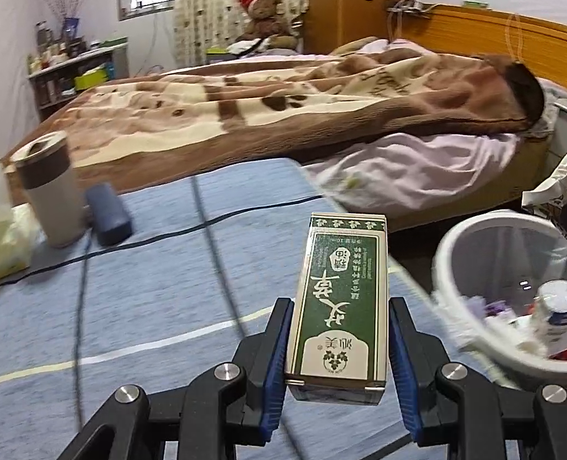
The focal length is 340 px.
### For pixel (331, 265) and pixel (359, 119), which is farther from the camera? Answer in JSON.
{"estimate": "pixel (359, 119)"}

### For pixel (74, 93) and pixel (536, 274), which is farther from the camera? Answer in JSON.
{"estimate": "pixel (74, 93)"}

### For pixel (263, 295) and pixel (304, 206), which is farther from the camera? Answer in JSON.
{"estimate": "pixel (304, 206)"}

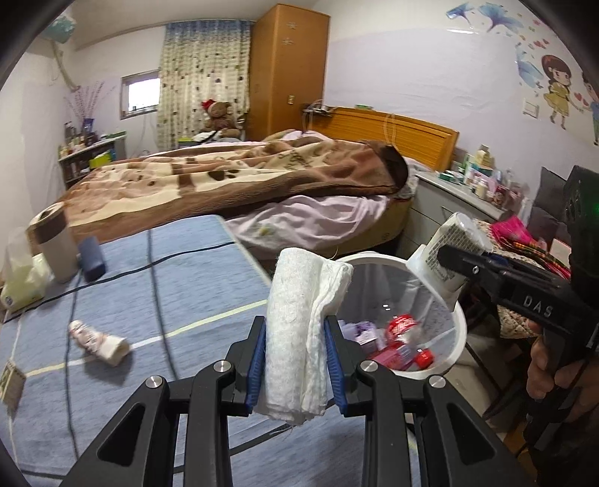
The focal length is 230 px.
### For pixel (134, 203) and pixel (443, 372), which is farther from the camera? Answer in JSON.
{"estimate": "pixel (134, 203)"}

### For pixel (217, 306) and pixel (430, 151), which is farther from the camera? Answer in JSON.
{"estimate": "pixel (430, 151)"}

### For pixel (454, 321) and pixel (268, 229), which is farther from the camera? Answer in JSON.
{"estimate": "pixel (268, 229)"}

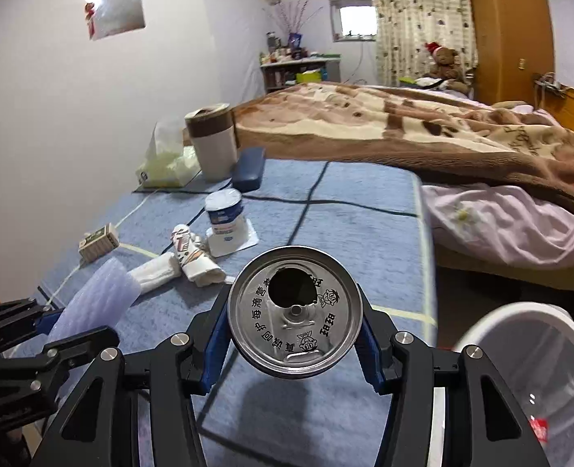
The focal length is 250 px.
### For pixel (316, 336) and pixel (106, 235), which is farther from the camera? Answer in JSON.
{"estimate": "pixel (106, 235)"}

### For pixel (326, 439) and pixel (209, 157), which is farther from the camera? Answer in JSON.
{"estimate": "pixel (209, 157)"}

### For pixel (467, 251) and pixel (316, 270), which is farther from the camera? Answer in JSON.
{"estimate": "pixel (467, 251)"}

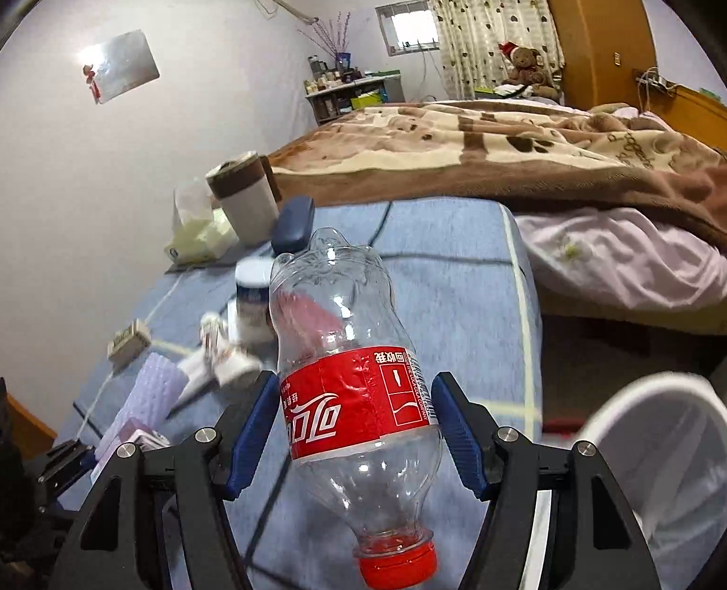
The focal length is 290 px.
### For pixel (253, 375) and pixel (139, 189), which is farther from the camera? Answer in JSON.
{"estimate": "pixel (139, 189)"}

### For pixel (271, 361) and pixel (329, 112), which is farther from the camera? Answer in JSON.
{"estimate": "pixel (329, 112)"}

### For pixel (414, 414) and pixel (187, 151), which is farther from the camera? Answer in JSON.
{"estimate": "pixel (187, 151)"}

